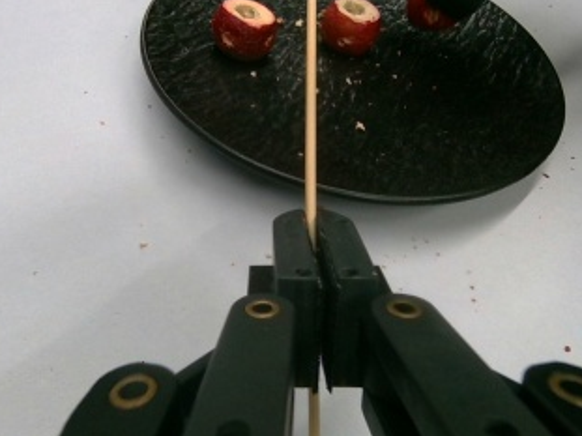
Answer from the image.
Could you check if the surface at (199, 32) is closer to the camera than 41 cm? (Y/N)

Y

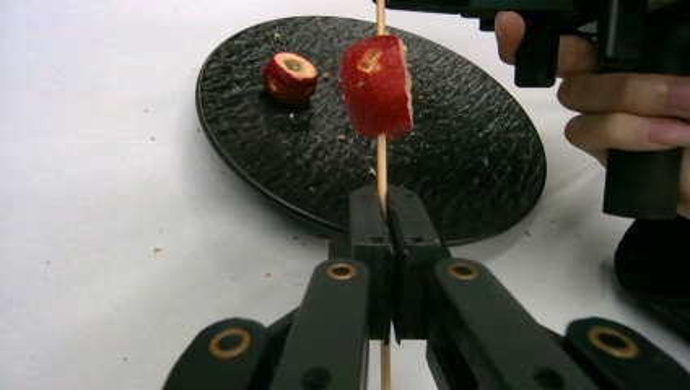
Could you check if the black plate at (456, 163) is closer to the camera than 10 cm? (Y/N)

N

